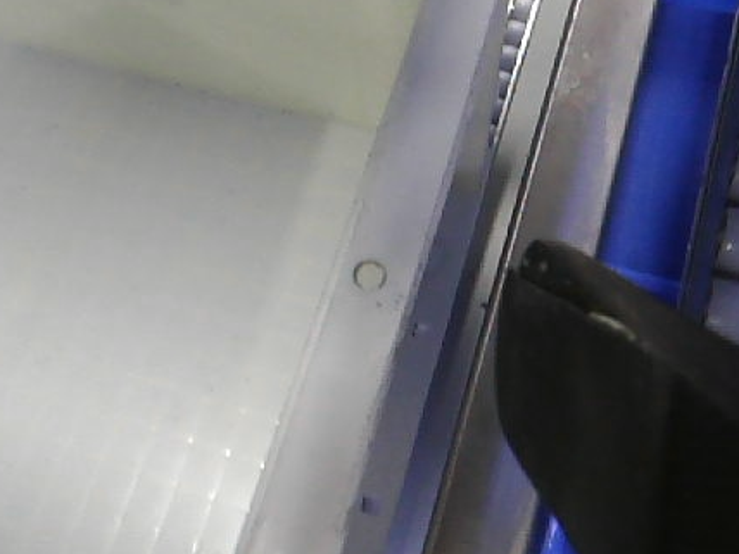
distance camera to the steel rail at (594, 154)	35 cm.
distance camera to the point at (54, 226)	41 cm.
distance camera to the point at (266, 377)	39 cm.
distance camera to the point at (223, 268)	39 cm.
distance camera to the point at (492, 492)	32 cm.
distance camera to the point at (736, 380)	8 cm.
